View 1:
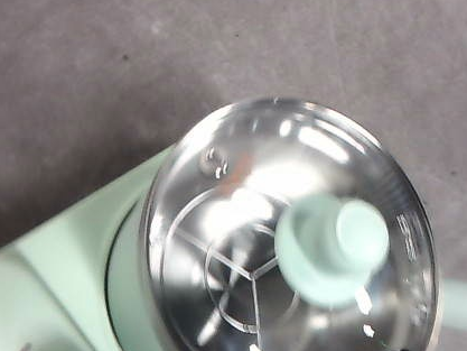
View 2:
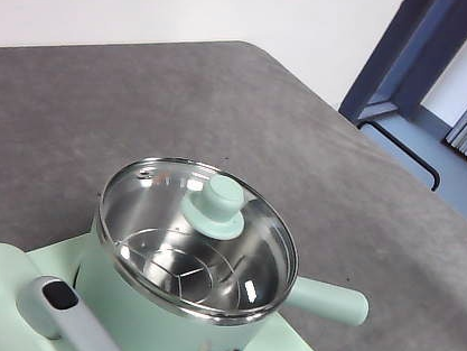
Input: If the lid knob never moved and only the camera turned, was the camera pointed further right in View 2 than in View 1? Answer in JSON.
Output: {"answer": "yes"}
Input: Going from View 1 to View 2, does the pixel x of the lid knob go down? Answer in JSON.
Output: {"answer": "yes"}
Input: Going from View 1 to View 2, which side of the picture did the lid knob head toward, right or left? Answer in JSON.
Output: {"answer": "left"}
